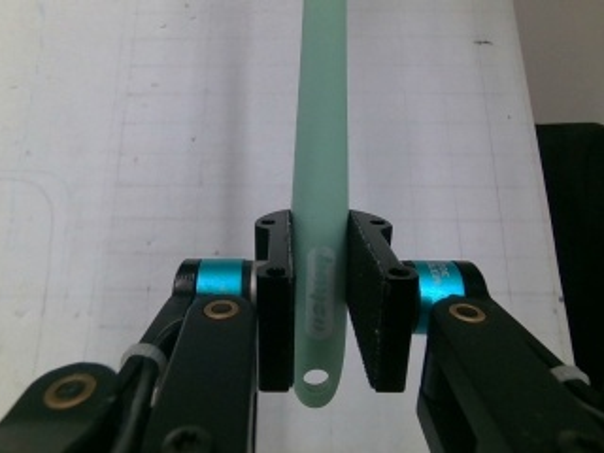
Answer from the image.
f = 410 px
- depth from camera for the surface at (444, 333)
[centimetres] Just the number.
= 6.6
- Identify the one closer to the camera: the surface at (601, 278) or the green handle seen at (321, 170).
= green handle seen at (321, 170)
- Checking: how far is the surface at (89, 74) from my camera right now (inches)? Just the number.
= 9.6
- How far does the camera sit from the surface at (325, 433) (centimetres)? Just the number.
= 20.0
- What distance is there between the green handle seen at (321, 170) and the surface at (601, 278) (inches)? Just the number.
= 12.4
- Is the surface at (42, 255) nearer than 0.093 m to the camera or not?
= No.
